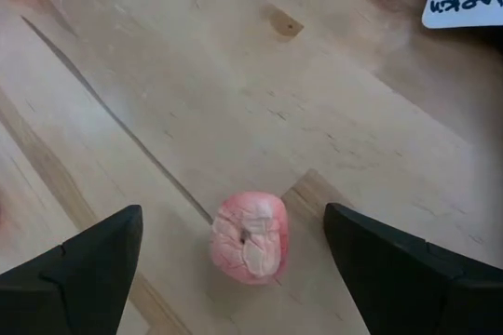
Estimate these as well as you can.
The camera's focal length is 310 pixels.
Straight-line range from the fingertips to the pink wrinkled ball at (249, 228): 0.9 centimeters.
